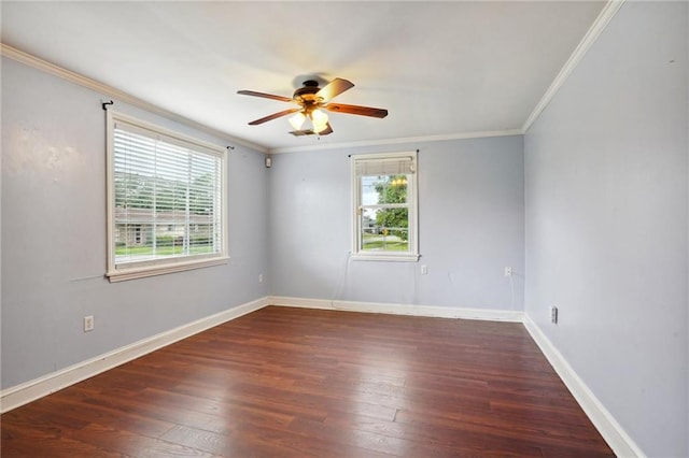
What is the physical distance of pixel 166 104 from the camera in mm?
3209

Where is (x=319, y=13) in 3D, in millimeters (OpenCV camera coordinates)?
(-142, -1213, 1852)

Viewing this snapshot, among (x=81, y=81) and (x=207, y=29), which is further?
(x=81, y=81)

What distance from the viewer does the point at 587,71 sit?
2.14 metres

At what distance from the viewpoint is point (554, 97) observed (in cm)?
281

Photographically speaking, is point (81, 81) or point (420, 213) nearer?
point (81, 81)

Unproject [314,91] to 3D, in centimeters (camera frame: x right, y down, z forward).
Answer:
(-23, -108, 260)

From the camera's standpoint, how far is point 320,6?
1.80 meters

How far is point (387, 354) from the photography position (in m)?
3.14

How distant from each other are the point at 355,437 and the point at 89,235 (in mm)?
2561

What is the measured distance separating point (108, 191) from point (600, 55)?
3.72 m

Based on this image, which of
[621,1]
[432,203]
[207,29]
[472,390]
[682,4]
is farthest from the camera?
[432,203]

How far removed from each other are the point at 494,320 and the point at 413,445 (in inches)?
110

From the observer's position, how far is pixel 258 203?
4.96 metres

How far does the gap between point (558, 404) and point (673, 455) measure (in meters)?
0.96

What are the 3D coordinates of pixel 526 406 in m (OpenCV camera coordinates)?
(1.22, 1.20, 2.21)

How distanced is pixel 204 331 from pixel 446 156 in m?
3.74

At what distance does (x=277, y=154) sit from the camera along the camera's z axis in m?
5.12

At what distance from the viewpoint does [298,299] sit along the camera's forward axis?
503 cm

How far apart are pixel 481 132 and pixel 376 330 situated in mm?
2816

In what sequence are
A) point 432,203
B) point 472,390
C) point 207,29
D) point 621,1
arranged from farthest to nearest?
1. point 432,203
2. point 472,390
3. point 207,29
4. point 621,1

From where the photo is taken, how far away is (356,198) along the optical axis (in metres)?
4.77

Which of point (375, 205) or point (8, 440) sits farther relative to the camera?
point (375, 205)
